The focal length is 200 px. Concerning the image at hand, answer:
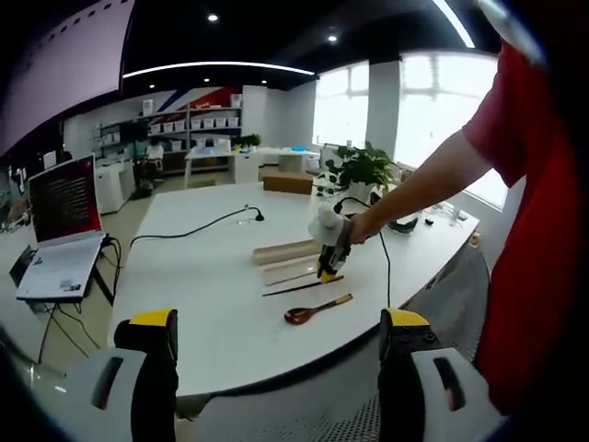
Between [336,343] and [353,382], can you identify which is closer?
[353,382]

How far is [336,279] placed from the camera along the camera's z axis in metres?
0.51

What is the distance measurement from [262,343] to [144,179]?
497.1 cm

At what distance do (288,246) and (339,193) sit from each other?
0.67 metres

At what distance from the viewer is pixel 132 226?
2270 millimetres

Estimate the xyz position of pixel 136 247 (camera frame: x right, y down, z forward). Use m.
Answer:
(-0.554, 0.090, 0.552)

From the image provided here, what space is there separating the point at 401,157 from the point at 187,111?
5853 mm

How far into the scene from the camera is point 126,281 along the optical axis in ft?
1.32

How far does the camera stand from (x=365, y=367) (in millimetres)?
280

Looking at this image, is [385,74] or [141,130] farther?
[141,130]

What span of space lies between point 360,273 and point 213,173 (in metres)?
5.08

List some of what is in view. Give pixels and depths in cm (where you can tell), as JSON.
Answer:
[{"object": "laptop", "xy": [60, 235]}, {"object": "black cable", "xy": [187, 234]}, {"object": "plant", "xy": [361, 168], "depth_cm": 104.4}, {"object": "chopstick", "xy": [305, 286], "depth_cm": 48.0}]

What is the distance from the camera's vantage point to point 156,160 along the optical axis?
3.96 metres

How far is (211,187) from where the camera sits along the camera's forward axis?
1217mm

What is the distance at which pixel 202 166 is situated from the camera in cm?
504.3

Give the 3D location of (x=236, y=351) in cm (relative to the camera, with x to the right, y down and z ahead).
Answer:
(-9.8, 24.4, 30.2)

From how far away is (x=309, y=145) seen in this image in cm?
497.6

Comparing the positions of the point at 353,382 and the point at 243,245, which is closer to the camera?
the point at 353,382
